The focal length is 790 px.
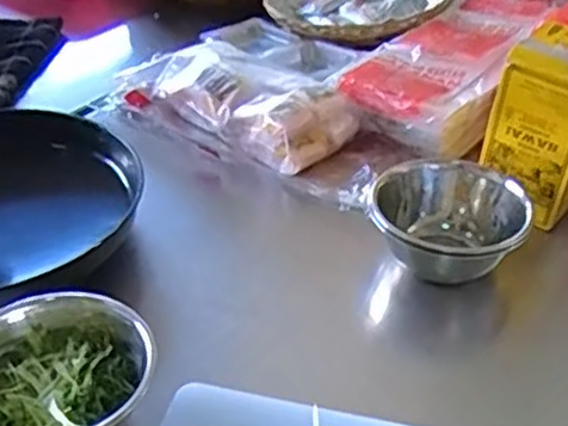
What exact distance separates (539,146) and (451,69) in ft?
0.51

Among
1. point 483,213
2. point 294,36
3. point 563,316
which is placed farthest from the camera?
point 294,36

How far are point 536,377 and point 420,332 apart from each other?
0.24m

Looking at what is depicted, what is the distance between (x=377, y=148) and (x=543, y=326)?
0.24 metres

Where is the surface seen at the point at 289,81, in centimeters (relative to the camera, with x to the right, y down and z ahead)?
(0.5, -11.2, 67.7)

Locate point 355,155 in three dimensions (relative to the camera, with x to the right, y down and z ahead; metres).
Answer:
(0.058, -0.047, 0.646)

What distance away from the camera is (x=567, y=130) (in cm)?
55.3

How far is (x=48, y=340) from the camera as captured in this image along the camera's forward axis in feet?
1.50

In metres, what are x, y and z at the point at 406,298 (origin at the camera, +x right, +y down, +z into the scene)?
(0.089, 0.062, 0.568)

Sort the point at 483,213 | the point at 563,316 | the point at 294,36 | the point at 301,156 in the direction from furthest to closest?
the point at 294,36
the point at 563,316
the point at 301,156
the point at 483,213

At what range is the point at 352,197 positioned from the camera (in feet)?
1.97

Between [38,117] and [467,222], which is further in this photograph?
[38,117]

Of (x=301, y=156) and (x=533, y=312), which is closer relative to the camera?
(x=301, y=156)

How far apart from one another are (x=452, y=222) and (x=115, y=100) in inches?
13.50

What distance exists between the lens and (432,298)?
56.7cm

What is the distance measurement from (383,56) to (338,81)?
0.07 metres

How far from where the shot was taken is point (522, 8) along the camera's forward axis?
80.8 centimetres

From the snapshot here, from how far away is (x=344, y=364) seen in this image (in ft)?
1.92

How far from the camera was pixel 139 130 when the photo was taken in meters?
0.70

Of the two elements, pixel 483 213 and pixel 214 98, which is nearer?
pixel 483 213

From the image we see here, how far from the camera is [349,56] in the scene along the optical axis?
2.498 ft

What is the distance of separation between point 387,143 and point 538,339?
244 mm

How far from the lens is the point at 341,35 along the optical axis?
786mm
